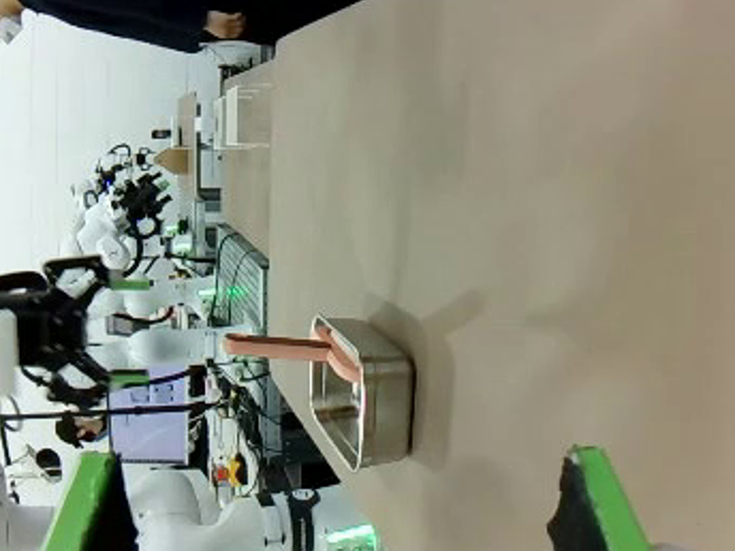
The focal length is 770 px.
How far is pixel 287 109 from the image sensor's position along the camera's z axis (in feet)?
3.96

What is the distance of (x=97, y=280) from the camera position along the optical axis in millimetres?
738

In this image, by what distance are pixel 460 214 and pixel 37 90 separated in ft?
15.18

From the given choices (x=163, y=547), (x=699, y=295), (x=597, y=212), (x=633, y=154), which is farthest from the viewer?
(x=163, y=547)

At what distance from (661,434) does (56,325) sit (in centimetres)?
54.4

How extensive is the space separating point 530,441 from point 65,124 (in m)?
4.75

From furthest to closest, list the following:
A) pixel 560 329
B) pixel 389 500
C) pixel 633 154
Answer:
1. pixel 389 500
2. pixel 560 329
3. pixel 633 154

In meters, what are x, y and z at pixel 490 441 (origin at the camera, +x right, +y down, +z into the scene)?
(0.097, 0.130, 0.594)

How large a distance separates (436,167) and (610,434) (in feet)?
1.03

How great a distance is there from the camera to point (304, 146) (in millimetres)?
1099

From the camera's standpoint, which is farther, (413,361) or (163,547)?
(163,547)

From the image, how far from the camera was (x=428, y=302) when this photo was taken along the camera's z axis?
0.70 m

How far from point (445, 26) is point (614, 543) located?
0.60 m

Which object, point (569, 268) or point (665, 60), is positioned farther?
point (569, 268)

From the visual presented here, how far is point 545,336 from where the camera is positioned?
0.52 meters

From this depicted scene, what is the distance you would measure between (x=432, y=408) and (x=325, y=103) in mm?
475

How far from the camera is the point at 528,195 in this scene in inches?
20.94

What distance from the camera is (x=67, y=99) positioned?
4637 millimetres

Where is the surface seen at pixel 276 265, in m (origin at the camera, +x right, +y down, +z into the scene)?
(-0.153, -0.016, 1.300)

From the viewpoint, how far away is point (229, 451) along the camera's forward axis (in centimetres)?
269.8

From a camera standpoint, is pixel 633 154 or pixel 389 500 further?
pixel 389 500

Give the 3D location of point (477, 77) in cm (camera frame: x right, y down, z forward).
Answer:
(8.8, -15.7, 60.0)

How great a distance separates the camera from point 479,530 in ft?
2.00
